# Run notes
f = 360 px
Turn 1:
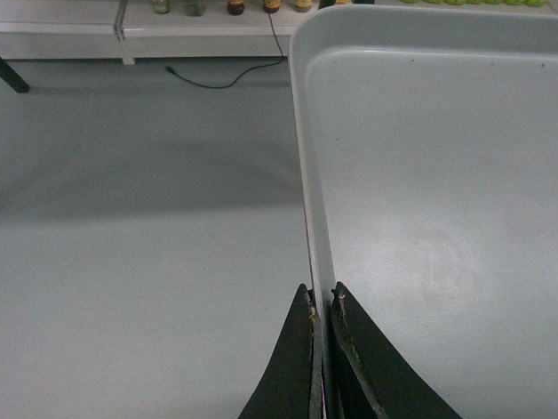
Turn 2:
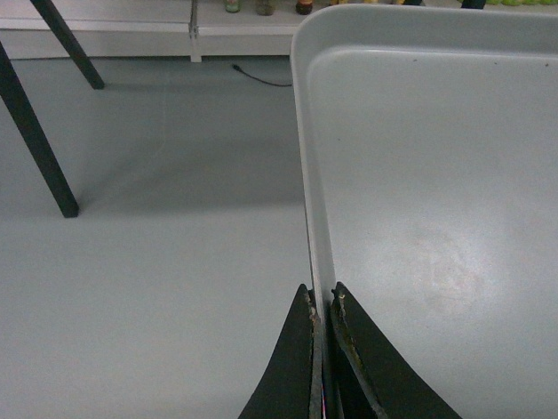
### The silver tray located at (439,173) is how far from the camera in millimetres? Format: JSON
{"result_mm": 129}

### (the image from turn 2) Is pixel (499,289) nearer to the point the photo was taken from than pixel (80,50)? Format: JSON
{"result": true}

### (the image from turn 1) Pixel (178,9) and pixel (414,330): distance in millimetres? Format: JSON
{"result_mm": 1515}

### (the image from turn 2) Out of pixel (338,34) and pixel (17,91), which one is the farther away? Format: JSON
{"result": "pixel (17,91)"}

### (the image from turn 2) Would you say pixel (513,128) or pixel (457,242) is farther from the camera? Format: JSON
{"result": "pixel (513,128)"}

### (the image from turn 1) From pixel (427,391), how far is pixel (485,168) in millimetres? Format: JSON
{"result_mm": 107}

